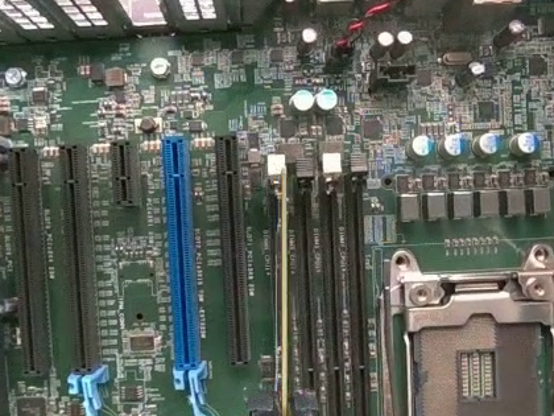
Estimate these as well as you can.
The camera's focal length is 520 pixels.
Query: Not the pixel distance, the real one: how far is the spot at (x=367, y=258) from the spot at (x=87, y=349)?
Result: 0.116 meters.
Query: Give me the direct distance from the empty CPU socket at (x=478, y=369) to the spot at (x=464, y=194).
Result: 0.070 meters.
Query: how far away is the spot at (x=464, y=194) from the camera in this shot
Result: 0.206 meters.
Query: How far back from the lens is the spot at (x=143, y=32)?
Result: 0.207 meters.
